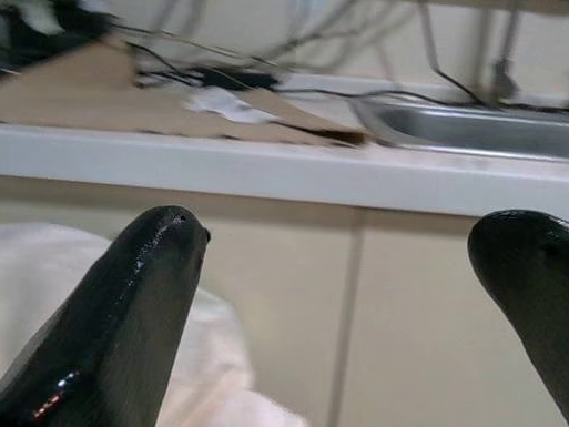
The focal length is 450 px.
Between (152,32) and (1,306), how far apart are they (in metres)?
0.692

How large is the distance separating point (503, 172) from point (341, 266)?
14.2 cm

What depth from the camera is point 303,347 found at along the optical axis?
1.299 ft

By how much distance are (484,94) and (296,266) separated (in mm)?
604

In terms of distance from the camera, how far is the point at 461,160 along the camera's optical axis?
1.106 ft

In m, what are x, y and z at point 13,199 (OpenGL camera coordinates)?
(-0.218, 0.012, -0.371)

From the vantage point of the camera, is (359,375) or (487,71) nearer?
(359,375)

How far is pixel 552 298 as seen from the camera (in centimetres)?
7.7

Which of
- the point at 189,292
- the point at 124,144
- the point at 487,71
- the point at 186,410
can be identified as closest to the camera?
the point at 189,292

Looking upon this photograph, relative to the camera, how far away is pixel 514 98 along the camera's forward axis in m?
0.768

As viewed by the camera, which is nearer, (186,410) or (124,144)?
(186,410)

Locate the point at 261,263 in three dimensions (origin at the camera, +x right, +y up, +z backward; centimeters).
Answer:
(-1.9, -4.0, -36.9)

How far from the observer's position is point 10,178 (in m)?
0.365

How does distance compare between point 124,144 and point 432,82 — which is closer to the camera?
point 124,144

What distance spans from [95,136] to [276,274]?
0.582 ft

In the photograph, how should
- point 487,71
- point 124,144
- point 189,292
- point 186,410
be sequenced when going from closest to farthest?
1. point 189,292
2. point 186,410
3. point 124,144
4. point 487,71

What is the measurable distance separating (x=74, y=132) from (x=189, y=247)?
312mm

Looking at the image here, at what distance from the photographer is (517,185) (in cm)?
32.0

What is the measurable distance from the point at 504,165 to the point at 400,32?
1.705 ft

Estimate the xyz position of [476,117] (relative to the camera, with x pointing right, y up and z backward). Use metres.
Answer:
(0.289, 0.145, -0.660)

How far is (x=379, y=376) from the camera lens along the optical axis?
40.0cm

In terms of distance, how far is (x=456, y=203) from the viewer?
32.8 cm

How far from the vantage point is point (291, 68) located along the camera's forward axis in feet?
2.657
